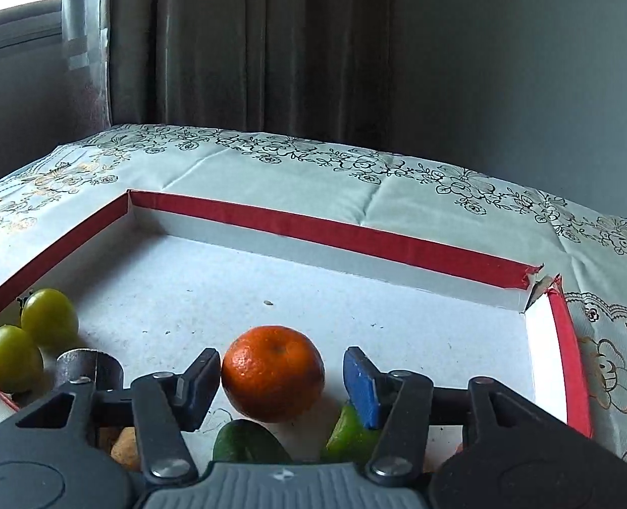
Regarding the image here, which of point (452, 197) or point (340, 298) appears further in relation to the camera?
point (452, 197)

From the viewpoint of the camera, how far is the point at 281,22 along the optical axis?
2.478ft

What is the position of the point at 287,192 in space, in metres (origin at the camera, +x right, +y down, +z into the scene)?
(-0.025, -0.060, 0.365)

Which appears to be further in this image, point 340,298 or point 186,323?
point 340,298

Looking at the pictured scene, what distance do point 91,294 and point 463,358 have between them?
23.8 centimetres

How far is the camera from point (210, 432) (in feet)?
0.506

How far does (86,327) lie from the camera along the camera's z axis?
196 millimetres

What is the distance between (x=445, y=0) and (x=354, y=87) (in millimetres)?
408

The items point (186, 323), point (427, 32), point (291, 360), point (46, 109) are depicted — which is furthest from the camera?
point (427, 32)

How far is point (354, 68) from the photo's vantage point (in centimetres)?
105.8

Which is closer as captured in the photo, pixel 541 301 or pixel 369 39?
pixel 541 301

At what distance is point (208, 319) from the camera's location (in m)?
0.213

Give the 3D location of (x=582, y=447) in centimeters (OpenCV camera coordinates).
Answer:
(5.3, 3.6, 5.2)

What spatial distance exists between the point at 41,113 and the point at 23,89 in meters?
0.075

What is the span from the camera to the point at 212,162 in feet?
1.388

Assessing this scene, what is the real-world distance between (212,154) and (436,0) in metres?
0.920

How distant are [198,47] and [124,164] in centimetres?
37.4

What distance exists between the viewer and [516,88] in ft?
2.793

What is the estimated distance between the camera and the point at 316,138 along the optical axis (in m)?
1.083

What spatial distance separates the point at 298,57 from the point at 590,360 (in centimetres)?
85.5

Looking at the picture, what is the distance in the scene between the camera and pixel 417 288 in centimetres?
24.7

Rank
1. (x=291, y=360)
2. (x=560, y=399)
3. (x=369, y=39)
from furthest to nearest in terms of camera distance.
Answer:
(x=369, y=39), (x=560, y=399), (x=291, y=360)

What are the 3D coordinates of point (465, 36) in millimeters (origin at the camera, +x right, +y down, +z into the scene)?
(445, -621, 890)
